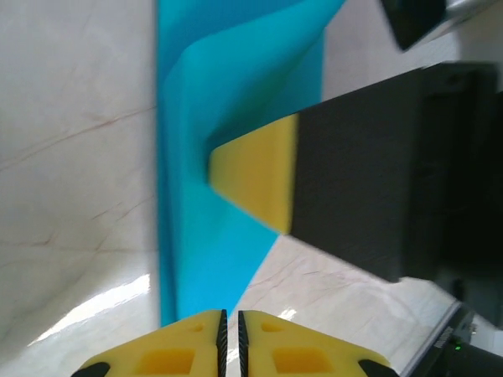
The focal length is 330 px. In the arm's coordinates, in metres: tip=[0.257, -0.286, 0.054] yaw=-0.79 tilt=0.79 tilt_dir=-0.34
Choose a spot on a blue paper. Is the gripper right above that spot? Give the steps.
Blue paper: at (241, 62)
Spot straight below the gripper: (162, 288)
Error right in the image ~ 0.036 m
Error up in the image ~ 0.084 m
Image right, in the arm's axes = (cos(yaw), sin(yaw)) = (cos(-0.79), sin(-0.79)) = (0.704, -0.710)
Image up, in the arm's axes = (-sin(yaw), cos(yaw)) = (0.710, 0.704)
Move = error right * image right + error up * image up = 0.036 * (0.704, -0.710) + 0.084 * (0.710, 0.704) = (0.085, 0.034) m
Target = tip + move = (0.257, -0.286) + (0.085, 0.034) = (0.342, -0.252) m
Length of the move = sqrt(0.085**2 + 0.034**2) = 0.092 m
Lined up (within 0.02 m)? 0.092 >= 0.02, so no
